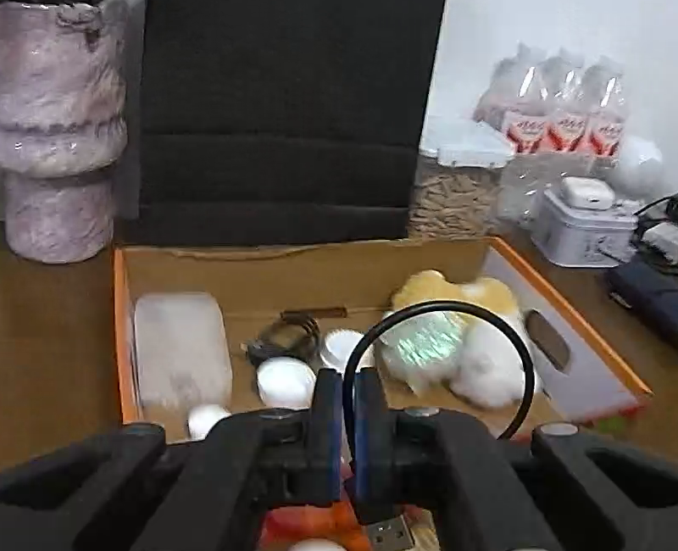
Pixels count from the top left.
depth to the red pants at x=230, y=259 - no red pants visible
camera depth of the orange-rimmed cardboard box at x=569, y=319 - 0.468 m
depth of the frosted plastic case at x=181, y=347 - 0.425 m
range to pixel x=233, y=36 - 0.488 m
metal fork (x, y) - not visible
